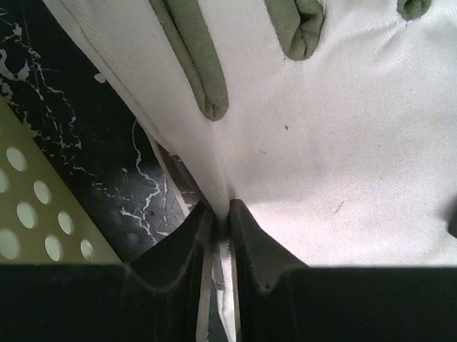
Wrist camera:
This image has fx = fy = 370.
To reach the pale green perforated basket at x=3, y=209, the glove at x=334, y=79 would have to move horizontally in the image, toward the left.
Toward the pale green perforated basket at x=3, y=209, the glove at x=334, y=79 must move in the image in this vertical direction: down.
